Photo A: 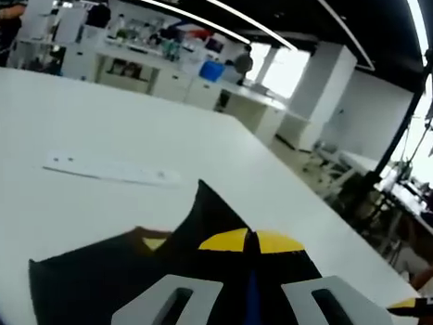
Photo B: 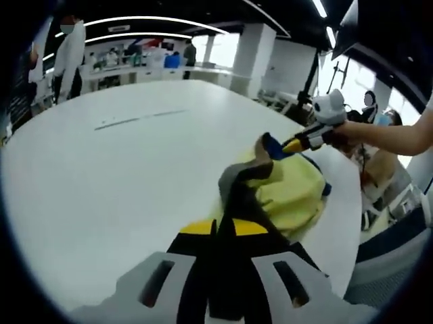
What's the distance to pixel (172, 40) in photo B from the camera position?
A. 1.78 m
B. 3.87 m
B.

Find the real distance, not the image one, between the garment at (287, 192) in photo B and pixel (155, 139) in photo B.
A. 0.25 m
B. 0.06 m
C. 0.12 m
A.

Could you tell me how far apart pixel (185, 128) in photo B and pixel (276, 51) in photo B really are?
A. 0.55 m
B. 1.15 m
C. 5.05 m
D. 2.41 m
C.

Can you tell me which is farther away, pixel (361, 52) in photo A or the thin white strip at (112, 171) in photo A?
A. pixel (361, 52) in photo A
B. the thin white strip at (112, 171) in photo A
A.

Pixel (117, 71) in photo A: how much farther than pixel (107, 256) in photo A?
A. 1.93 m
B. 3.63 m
B.

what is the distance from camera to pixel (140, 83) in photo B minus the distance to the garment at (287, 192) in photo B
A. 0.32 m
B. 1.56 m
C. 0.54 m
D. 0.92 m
C.

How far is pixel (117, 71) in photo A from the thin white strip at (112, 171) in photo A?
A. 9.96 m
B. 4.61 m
B.

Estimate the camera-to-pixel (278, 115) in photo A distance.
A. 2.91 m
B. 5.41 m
A.

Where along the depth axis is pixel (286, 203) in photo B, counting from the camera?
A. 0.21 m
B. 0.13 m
B.

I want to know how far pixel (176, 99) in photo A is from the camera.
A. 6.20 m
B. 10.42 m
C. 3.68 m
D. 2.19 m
D.

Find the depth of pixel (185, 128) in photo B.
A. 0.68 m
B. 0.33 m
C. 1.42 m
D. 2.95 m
B.

